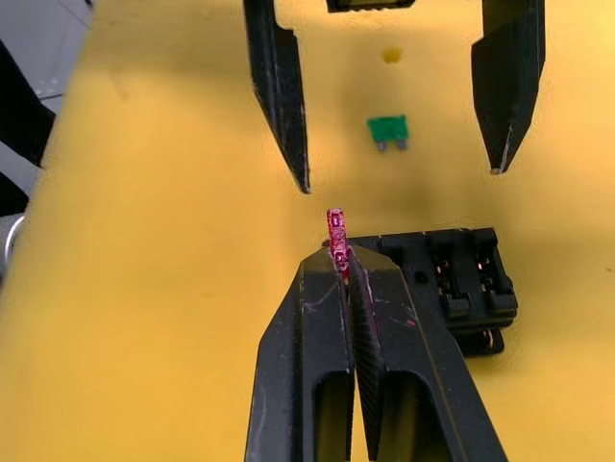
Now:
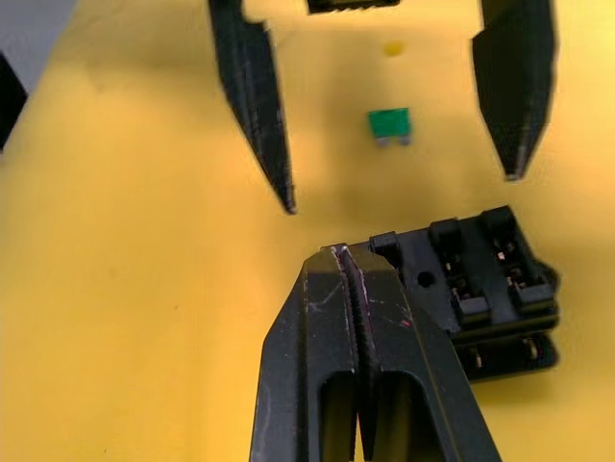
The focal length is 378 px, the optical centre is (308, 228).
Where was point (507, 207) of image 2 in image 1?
[492, 228]
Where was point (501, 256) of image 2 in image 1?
[479, 266]
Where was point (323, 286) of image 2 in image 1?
on the gripper
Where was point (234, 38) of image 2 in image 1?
moved
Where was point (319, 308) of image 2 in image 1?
on the gripper
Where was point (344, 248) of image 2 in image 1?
on the gripper
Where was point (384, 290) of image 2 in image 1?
on the gripper
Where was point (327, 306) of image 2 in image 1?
on the gripper
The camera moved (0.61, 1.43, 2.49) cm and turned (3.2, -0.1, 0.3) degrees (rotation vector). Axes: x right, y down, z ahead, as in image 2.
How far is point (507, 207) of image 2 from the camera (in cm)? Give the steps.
Same point in image 1: (492, 228)
Lens distortion: small
Without the rotation = (492, 228) rotated by (-3.2, 0.1, -0.3) degrees = (493, 248)
Disparity in y = 248 - 207 = 41 px
Pixels from centre = 248 - 228 = 20 px
Depth = (focal length * move down - pixels from centre * move ahead) / disparity = (378 * 1.43 - 20 * 2.49) / 41 = (540.54 - 49.8) / 41 = 490.74 / 41 = 12.0 cm
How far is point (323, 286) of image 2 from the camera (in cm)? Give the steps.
Same point in image 1: it moves with the camera, so can't triangulate
Estimated depth: about 7.3 cm
